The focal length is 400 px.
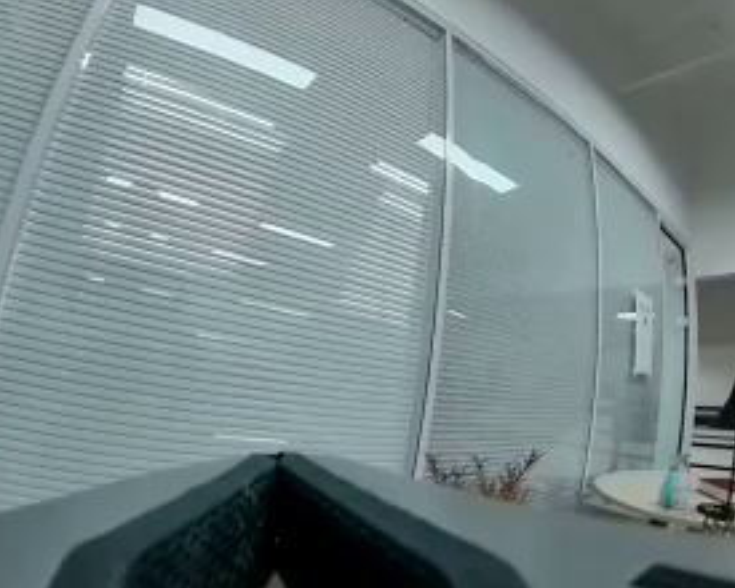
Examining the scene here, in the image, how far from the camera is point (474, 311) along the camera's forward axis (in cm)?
129.4

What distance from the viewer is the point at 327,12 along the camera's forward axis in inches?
41.76

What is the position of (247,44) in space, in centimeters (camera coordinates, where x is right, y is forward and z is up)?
(-28.8, 89.7, 65.0)

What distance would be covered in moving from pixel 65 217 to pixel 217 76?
49.8 centimetres

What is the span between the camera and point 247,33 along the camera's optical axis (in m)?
0.899

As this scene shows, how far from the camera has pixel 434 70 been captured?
1307 mm

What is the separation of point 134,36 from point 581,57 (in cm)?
246.4

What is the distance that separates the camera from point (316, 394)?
955 mm

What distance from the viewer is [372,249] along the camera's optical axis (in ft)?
3.542

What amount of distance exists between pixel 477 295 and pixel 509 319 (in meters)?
0.191

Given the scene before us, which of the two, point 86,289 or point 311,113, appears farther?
point 311,113

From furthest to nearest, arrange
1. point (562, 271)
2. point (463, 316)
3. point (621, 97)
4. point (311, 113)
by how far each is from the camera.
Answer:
point (621, 97) → point (562, 271) → point (463, 316) → point (311, 113)

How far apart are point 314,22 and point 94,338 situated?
3.398ft

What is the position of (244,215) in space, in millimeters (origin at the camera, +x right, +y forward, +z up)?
(-275, 871, 180)

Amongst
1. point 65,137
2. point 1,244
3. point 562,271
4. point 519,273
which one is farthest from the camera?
point 562,271

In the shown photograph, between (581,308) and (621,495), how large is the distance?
2.552ft

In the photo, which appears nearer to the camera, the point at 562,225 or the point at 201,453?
the point at 201,453

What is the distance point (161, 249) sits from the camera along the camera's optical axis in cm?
75.7

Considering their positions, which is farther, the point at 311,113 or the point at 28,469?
the point at 311,113

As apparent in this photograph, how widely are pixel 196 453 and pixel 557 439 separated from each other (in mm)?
1403

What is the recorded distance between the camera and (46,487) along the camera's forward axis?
59.3 centimetres

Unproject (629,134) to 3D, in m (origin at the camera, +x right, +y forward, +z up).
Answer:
(1.792, 2.466, 1.017)

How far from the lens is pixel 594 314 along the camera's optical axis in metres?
1.824
